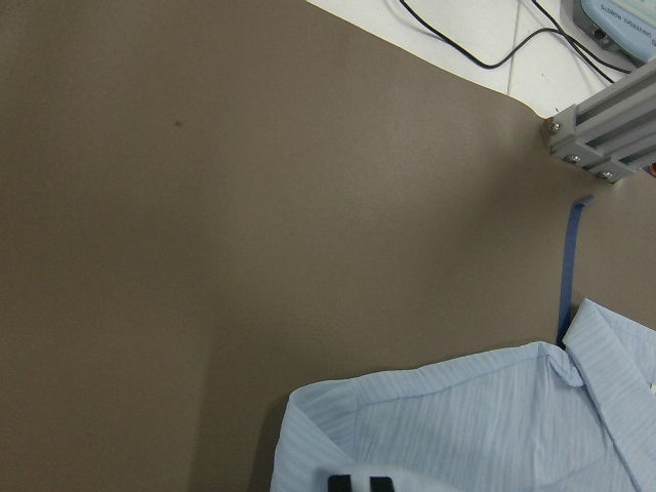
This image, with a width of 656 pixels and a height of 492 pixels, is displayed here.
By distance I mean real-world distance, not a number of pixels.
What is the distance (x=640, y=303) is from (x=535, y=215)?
11.1cm

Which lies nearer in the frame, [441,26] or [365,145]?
[365,145]

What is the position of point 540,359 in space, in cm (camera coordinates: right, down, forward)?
(13.7, 7.2, 30.9)

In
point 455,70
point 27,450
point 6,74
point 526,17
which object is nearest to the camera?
point 27,450

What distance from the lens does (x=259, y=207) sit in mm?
267

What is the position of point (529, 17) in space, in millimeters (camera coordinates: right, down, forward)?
(234, -269, 554)

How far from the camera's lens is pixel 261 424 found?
24.0cm

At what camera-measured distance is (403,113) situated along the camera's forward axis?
319 millimetres

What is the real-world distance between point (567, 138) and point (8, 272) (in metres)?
0.350

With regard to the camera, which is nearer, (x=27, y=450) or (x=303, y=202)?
(x=27, y=450)

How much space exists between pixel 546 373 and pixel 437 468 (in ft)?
0.328

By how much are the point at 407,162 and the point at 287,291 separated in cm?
12.0

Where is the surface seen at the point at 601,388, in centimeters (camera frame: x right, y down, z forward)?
(18.1, 9.3, 31.5)

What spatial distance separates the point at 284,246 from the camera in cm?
26.7

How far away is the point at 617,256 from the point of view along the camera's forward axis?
14.22 inches

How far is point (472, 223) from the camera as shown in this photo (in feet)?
1.043

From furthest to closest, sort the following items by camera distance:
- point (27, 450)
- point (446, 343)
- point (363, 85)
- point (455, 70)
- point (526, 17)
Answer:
point (526, 17), point (455, 70), point (363, 85), point (446, 343), point (27, 450)

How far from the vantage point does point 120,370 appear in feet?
0.731

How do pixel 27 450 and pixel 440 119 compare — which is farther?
pixel 440 119

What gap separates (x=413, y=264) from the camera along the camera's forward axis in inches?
11.58

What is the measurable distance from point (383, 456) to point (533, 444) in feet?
0.338

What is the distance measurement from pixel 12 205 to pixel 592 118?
13.73 inches

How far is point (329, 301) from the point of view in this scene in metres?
0.268
